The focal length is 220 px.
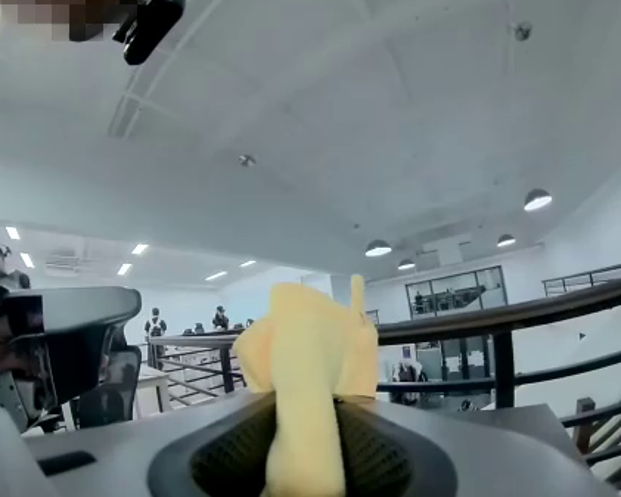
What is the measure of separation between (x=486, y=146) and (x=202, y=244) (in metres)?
4.78

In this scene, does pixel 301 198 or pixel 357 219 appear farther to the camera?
pixel 357 219

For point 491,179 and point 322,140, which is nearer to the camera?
point 322,140

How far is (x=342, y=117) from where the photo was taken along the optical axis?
9.084ft

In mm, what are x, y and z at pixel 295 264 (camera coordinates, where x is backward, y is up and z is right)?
(-4531, -327, -302)

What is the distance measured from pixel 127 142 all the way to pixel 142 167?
1.252 ft

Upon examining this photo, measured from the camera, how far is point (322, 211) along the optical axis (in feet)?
15.66

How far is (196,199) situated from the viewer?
2.97 m

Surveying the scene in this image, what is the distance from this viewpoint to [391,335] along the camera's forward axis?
707 mm

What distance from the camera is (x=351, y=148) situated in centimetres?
327.0

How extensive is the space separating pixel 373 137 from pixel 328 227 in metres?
2.29

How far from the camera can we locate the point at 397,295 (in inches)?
259.59

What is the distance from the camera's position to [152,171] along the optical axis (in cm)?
251.1

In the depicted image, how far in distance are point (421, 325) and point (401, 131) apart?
10.497 feet

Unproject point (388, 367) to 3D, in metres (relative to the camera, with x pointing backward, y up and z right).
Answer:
(-6.544, -3.930, 2.662)

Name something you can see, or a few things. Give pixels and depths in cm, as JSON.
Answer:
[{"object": "cloth", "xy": [300, 398], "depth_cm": 8.7}]

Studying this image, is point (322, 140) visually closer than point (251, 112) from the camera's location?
No

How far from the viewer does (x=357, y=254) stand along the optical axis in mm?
6078
